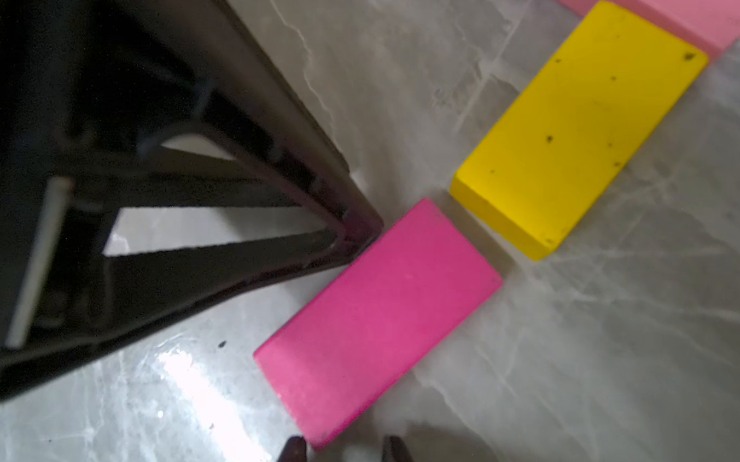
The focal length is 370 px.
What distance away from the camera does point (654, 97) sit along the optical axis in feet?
0.318

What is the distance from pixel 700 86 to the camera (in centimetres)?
11.2

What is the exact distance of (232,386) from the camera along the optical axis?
0.106m

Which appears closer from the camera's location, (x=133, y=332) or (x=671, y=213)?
(x=133, y=332)

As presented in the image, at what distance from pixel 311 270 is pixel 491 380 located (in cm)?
5.5

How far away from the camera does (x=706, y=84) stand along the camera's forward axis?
112mm

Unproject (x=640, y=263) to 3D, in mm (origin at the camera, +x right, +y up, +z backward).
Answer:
(71, -8, -102)

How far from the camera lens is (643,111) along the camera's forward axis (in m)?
0.096

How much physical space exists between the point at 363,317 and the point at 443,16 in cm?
9.7

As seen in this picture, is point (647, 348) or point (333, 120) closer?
point (647, 348)

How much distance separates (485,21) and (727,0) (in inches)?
2.28

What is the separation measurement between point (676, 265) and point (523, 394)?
0.165 feet

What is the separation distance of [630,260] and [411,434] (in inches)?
2.84

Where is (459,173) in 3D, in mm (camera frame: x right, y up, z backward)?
(23, 14, -98)

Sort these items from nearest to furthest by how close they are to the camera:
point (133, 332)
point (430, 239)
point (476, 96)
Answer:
point (133, 332)
point (430, 239)
point (476, 96)

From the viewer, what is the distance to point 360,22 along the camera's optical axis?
13.1 cm

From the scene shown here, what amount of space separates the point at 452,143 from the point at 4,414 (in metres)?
0.169

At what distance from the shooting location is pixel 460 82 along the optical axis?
0.397ft

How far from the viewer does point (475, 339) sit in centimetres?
10.1

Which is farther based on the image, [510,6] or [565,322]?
[510,6]

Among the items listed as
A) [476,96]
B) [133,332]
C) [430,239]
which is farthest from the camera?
[476,96]

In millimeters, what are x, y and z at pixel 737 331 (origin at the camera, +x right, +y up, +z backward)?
(90, -23, -96)

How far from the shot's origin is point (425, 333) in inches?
3.52
